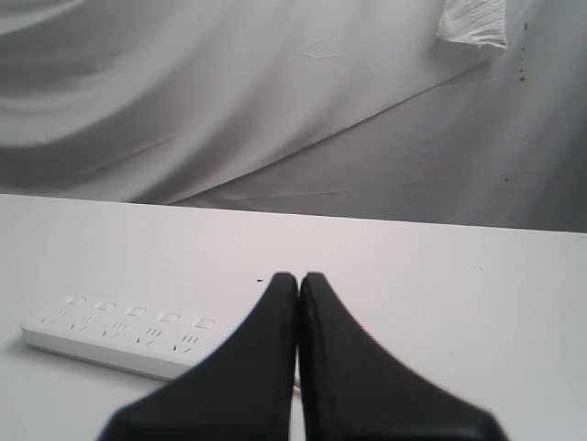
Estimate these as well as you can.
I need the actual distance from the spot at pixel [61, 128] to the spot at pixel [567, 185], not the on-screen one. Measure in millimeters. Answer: 1520
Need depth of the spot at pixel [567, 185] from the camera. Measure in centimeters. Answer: 111.5
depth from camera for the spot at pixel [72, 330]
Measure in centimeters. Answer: 46.4
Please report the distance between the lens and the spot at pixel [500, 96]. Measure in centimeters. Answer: 109.1
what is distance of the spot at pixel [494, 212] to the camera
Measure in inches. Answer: 47.5
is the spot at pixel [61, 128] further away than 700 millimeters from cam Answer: yes
